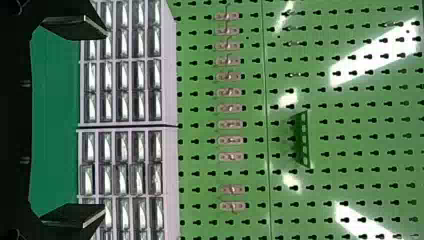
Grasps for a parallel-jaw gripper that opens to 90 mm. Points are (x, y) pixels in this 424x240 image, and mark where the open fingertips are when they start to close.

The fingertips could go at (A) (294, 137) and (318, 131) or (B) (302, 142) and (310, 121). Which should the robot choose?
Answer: A

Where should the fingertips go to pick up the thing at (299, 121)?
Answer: [[295, 136], [318, 147]]

